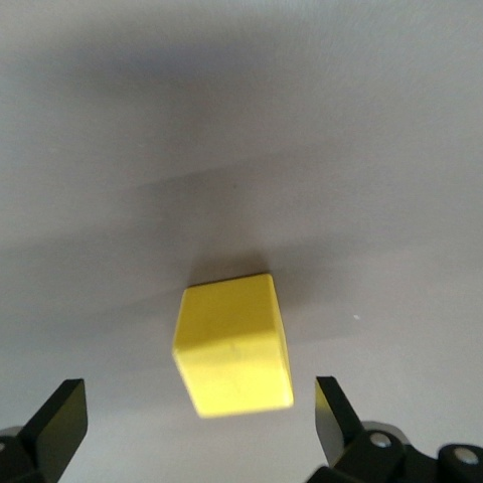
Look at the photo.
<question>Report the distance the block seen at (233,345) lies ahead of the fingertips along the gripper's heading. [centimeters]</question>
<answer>~1.4 centimeters</answer>
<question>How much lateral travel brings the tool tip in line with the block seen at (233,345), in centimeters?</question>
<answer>Right by 1.4 centimeters</answer>
